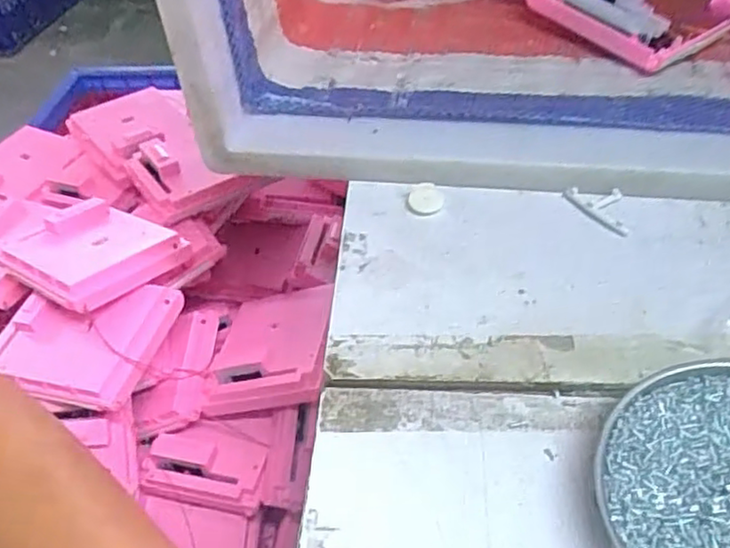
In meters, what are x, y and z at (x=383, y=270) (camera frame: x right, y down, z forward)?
(0.011, -0.002, 0.419)

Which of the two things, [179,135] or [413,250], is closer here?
[413,250]

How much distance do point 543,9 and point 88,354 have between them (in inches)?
19.46

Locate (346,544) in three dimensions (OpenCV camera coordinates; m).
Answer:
(-0.008, 0.122, 0.312)

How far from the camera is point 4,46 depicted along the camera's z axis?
2.069m

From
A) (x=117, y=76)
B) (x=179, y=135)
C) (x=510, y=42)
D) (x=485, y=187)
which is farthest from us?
(x=117, y=76)

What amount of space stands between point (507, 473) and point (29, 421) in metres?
0.213

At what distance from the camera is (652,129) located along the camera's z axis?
0.462 m

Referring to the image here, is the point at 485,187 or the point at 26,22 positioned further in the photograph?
the point at 26,22

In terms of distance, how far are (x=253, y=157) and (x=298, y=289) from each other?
12.34 inches

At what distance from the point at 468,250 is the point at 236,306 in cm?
46.7

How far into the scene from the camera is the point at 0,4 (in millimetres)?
2027

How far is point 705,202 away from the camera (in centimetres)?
43.7

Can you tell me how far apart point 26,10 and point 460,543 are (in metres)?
2.242

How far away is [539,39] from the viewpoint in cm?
55.3

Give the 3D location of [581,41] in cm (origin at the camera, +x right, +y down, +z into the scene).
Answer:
(16.7, -17.9, 53.4)

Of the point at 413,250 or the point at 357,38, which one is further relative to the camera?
the point at 357,38

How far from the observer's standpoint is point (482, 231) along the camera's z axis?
17.10 inches

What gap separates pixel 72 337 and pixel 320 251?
281 mm

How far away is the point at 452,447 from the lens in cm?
34.3

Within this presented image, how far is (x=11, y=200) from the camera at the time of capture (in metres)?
0.873

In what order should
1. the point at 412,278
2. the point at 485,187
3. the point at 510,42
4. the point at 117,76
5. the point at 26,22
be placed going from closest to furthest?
the point at 412,278 < the point at 485,187 < the point at 510,42 < the point at 117,76 < the point at 26,22

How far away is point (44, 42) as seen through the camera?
82.53 inches
